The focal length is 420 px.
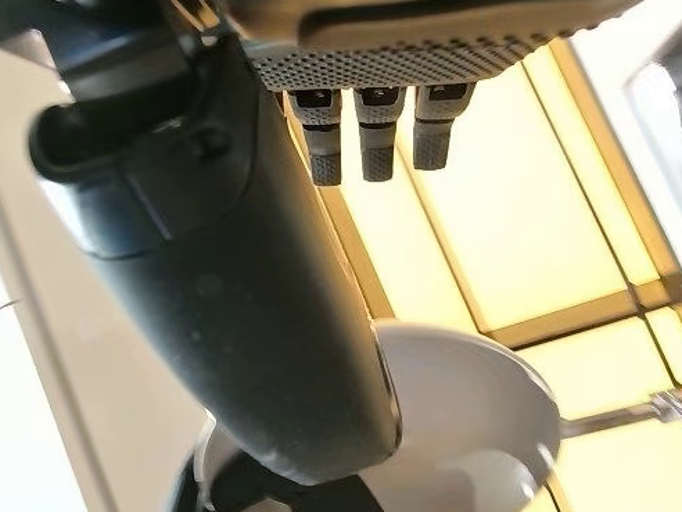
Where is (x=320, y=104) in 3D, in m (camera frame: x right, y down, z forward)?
(-0.006, -0.048, 0.133)

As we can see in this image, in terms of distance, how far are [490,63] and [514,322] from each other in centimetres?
71.6

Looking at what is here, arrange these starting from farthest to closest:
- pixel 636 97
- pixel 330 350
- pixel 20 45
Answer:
pixel 636 97, pixel 330 350, pixel 20 45

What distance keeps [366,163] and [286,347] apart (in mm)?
119

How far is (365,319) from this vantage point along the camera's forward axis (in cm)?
8.3

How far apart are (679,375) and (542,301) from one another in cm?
20.5

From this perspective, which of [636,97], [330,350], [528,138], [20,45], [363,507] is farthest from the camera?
[528,138]

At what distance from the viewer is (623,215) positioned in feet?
2.147

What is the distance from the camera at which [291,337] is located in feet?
0.225

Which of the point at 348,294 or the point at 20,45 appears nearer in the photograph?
the point at 20,45

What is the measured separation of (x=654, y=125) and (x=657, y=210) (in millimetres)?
119

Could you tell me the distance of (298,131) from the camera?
15.8cm

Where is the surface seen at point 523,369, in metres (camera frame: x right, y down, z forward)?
(0.077, 0.048, 0.176)

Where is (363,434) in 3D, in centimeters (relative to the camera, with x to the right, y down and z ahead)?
(0.5, 3.8, 8.9)

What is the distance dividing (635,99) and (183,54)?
0.604m

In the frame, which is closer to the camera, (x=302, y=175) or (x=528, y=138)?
(x=302, y=175)

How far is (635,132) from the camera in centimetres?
52.4

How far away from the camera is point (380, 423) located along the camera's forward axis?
9.2 centimetres

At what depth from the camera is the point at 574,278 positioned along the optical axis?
2.243 feet

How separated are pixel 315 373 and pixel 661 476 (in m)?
0.861

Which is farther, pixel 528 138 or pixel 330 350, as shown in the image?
pixel 528 138

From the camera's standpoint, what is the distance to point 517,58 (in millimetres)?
75

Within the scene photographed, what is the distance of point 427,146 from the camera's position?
0.503 ft
